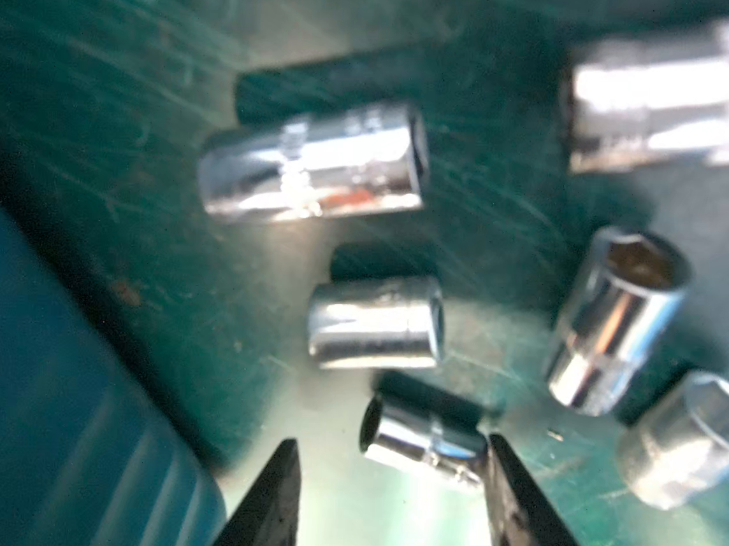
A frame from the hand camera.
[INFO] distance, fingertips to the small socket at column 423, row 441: 1.7 centimeters
